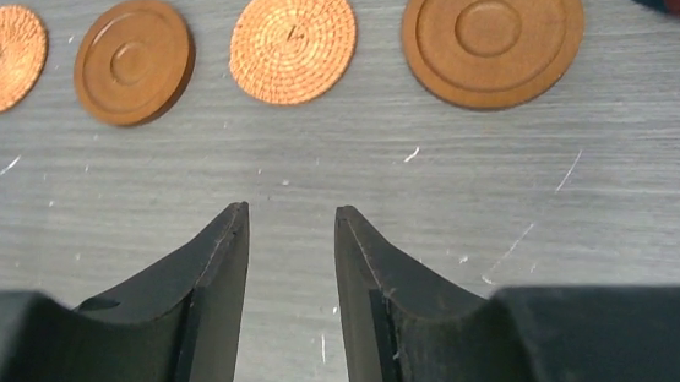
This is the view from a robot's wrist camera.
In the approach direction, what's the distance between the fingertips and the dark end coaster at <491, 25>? 18.1 cm along the approach axis.
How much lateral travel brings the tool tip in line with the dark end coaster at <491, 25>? For the dark end coaster at <491, 25>: 12.7 cm right.
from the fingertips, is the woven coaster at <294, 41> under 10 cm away nope
